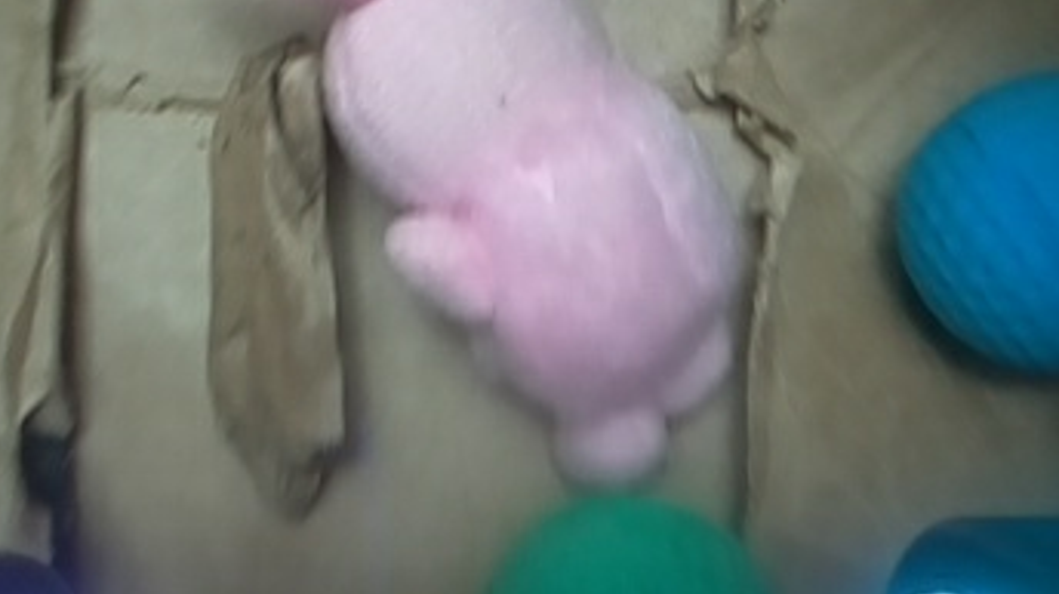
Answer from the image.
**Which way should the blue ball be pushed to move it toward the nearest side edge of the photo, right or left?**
right

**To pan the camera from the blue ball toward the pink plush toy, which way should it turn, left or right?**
left

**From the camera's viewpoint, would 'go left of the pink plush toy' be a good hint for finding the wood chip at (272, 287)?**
yes

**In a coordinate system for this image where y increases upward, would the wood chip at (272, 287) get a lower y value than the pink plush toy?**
yes

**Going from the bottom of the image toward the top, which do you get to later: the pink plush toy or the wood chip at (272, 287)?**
the pink plush toy

